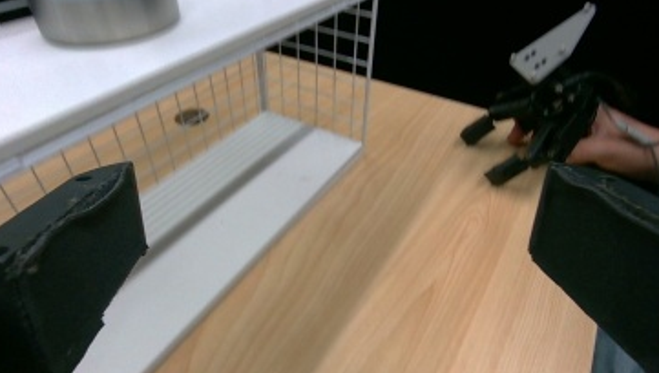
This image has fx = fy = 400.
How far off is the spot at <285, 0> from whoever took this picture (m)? 0.298 metres
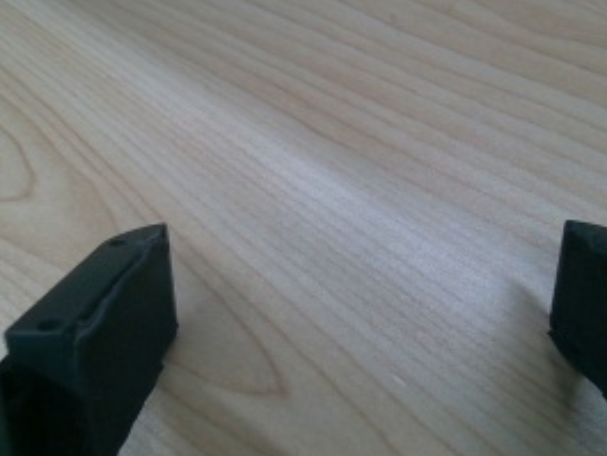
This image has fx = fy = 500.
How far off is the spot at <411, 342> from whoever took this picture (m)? 0.101 metres
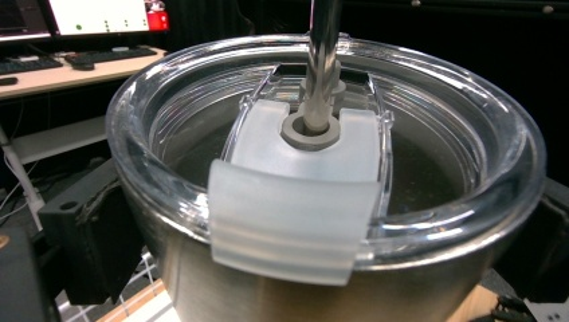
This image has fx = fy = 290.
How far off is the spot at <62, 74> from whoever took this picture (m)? 1.238 metres
